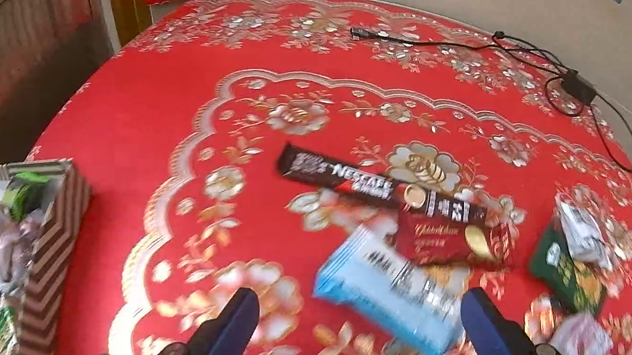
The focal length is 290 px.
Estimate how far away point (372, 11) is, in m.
0.389
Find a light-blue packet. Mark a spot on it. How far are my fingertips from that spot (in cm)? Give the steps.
Where the fingertips would meet: at (357, 287), depth: about 13.1 cm
Light-blue packet: at (364, 275), depth: about 13.9 cm
Forward = object depth - fingertip depth = 13.9 - 13.1 = 0.8 cm
Right of the fingertips: about 0.3 cm
Down from the fingertips: about -0.4 cm
Distance = sqrt(forward^2 + right^2 + down^2) = sqrt(0.8^2 + 0.3^2 + (-0.4)^2) = 0.9 cm
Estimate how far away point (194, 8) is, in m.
0.336
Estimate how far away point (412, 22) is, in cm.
38.7
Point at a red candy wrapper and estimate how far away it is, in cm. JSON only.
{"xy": [424, 241], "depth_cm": 16.7}
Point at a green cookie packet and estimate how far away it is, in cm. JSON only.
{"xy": [579, 290], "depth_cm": 16.7}
